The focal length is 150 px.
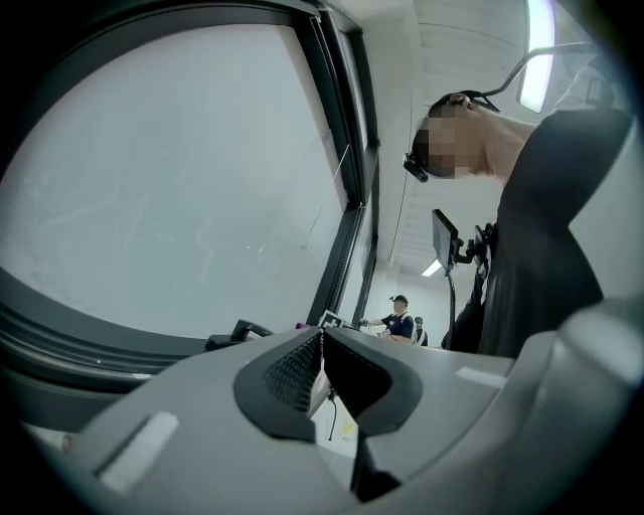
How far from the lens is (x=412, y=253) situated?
2.769 m

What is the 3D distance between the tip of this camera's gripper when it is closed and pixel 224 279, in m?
0.231

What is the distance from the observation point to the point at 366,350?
0.071 meters

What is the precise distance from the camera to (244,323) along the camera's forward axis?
0.257 meters

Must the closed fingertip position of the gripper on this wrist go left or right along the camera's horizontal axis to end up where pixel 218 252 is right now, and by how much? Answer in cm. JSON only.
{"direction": "left", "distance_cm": 18.3}

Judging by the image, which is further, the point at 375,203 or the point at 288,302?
the point at 375,203

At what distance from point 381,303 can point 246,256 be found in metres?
3.449

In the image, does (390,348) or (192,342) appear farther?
(192,342)

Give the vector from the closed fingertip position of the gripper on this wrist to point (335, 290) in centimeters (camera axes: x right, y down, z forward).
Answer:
(4.8, 9.0, 53.3)

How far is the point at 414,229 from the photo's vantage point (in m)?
2.173

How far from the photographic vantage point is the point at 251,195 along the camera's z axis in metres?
0.266

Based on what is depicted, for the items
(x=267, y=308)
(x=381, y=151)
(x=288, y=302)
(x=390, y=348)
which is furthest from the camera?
(x=381, y=151)

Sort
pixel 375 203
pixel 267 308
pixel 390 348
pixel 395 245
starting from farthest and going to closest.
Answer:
pixel 395 245
pixel 375 203
pixel 267 308
pixel 390 348

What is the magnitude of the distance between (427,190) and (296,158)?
5.884 ft

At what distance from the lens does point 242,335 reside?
9.64 inches

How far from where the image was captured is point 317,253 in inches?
23.32

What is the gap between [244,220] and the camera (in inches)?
10.43

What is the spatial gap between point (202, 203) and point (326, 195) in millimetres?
451

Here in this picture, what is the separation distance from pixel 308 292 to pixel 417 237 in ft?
7.977

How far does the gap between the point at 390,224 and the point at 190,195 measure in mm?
2337

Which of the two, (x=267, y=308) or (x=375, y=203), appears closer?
(x=267, y=308)

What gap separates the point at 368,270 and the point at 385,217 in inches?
35.56

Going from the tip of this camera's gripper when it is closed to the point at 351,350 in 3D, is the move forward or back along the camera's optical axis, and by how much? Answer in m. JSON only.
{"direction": "back", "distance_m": 0.035}

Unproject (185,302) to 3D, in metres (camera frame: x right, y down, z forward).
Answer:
(-0.209, 0.069, 0.180)

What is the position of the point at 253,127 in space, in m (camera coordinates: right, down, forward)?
(-0.130, -0.244, 0.219)

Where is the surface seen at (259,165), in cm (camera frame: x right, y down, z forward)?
(-12.6, -18.2, 26.2)

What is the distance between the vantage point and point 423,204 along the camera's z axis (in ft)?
5.564
